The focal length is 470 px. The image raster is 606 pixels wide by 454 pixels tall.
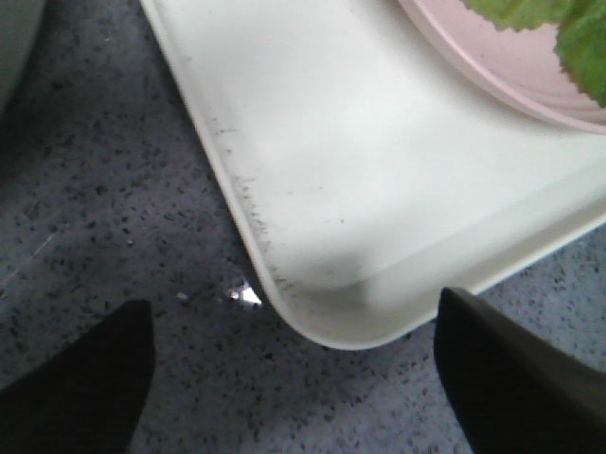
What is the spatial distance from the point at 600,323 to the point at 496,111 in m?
0.10

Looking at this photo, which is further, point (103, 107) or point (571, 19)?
point (571, 19)

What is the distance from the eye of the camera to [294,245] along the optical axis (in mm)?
160

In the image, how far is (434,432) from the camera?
17.3 centimetres

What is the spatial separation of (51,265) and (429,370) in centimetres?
11.4

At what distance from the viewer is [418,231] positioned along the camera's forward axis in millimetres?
173

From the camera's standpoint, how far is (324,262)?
16.3 centimetres

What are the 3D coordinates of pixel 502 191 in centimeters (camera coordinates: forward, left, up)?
(18.4, -8.2, 0.6)

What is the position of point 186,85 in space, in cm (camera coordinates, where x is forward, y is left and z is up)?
(14.8, 3.3, 3.8)

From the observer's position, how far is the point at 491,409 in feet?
0.28

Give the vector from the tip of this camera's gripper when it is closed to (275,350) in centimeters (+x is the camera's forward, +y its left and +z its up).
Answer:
(4.0, 0.6, -1.9)

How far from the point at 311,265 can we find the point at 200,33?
87mm

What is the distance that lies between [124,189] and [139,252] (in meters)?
0.02

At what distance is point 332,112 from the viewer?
169mm

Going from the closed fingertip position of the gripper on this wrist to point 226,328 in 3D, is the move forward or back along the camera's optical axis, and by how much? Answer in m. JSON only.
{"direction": "forward", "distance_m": 0.036}

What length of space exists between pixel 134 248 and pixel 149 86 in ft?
0.18

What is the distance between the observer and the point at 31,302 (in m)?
0.14

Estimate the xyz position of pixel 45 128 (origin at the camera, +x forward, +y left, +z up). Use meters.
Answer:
(0.148, 0.077, 0.025)

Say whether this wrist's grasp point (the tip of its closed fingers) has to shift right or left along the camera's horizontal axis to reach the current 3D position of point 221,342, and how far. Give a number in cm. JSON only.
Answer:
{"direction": "left", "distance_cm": 2.4}

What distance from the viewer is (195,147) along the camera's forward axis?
158 millimetres

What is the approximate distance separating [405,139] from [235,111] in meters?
0.06

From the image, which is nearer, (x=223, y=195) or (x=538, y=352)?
(x=538, y=352)

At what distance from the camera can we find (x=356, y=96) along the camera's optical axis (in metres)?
0.17

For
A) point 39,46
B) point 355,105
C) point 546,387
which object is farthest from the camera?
point 355,105

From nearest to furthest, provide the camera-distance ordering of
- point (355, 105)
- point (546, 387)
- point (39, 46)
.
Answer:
point (546, 387)
point (39, 46)
point (355, 105)

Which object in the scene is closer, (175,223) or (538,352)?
(538,352)

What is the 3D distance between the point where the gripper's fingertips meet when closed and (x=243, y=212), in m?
0.04
